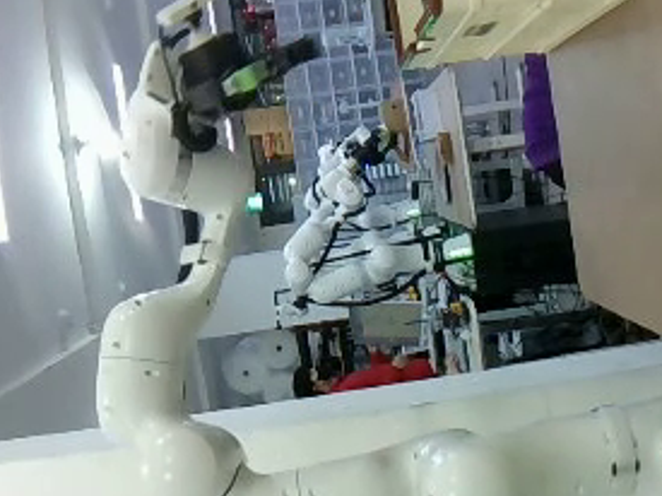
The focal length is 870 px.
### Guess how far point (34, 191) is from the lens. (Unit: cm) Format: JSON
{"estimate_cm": 380.2}

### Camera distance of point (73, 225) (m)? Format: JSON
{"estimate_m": 4.340}

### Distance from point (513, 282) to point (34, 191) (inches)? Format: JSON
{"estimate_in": 85.1}

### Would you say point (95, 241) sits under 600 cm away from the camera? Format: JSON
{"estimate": true}

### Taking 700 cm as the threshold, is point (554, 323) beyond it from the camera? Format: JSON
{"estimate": false}

